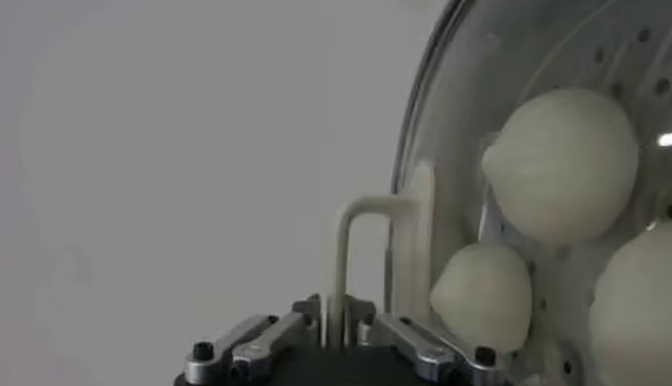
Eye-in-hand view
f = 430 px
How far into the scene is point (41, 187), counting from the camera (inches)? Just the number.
19.3
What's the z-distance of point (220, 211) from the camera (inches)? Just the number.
20.5
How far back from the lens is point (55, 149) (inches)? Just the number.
19.5
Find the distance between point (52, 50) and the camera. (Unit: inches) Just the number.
19.8
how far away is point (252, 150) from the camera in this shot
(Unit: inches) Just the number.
20.9
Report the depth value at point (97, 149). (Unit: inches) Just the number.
19.8
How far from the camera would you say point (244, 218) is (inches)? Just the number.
20.6
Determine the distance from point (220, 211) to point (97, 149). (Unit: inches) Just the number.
6.5
